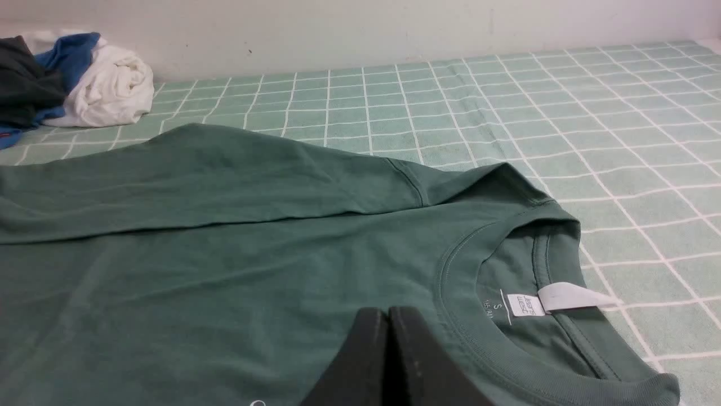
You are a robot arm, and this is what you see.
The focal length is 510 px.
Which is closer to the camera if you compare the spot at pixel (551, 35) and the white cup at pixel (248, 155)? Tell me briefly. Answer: I can't spot any white cup.
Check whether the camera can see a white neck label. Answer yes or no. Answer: Yes
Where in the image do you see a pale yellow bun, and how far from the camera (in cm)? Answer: I don't see a pale yellow bun.
